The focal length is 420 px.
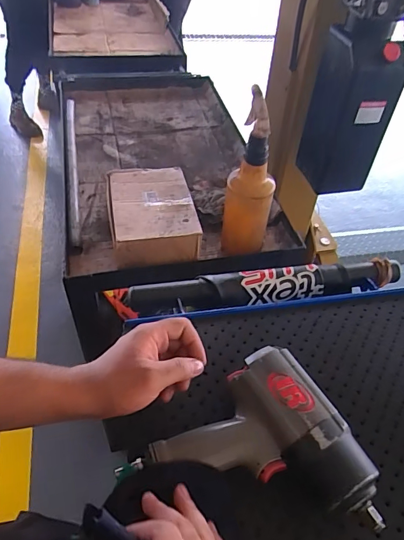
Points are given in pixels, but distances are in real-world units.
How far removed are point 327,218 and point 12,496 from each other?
6.802ft

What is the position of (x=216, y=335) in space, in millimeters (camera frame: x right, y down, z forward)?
(18, 81, 518)

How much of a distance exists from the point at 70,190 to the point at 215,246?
0.345 m

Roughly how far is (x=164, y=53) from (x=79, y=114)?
49.8 cm

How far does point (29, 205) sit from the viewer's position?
2.219 meters

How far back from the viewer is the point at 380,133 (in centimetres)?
117.3

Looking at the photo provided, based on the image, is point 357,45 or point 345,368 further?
point 357,45

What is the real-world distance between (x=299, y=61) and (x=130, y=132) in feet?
1.855

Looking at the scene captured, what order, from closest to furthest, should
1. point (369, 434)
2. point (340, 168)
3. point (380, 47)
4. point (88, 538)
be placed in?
point (88, 538)
point (369, 434)
point (380, 47)
point (340, 168)

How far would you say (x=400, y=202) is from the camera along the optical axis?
249.0 cm

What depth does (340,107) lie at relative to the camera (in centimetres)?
114.6

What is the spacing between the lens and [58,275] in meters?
1.886

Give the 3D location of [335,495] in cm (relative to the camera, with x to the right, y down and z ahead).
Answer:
(11.5, 19.4, 35.3)

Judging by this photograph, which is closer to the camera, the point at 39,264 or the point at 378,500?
the point at 378,500

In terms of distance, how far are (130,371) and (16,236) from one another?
1949 millimetres

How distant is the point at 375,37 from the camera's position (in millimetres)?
1036

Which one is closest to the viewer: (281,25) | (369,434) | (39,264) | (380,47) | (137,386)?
(137,386)

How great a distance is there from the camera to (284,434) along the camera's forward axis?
1.251ft

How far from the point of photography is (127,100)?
1296 mm

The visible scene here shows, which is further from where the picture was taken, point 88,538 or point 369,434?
point 369,434

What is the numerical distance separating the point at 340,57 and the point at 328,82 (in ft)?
0.286

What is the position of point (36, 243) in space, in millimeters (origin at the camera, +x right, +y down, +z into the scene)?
(-802, -127, 2074)

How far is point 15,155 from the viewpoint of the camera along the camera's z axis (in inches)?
102.75
